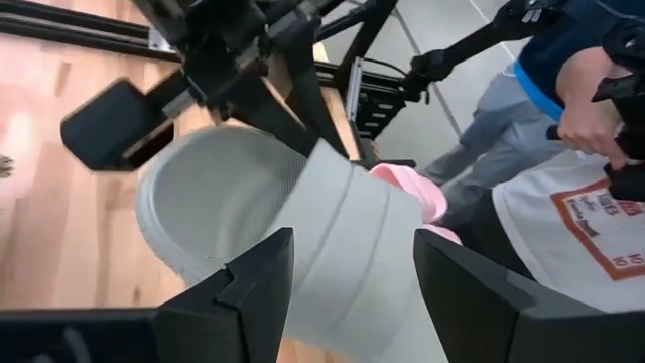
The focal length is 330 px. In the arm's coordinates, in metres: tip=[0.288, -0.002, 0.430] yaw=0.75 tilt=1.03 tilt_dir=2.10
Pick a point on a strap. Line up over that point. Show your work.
Strap: pixel (348, 237)
Where the gripper would land: (316, 281)
Error right in the picture ≈ 0.012 m
Error up in the picture ≈ 0.019 m
Picture right, in the arm's axes = (cos(yaw), sin(yaw)) = (cos(0.75), sin(0.75)) = (0.732, 0.682)
Picture up, in the arm's axes = (-sin(yaw), cos(yaw)) = (-0.682, 0.732)
Move = error right × picture right + error up × picture up = 0.012 × (0.732, 0.682) + 0.019 × (-0.682, 0.732) = (-0.004, 0.022) m
Goal = tip + move = (0.288, -0.002) + (-0.004, 0.022) = (0.284, 0.020) m
Distance to move = √((-0.004)² + 0.022²) = 0.022 m
Lined up before moving (within 0.02 m)? 0.022 ≥ 0.02, so no
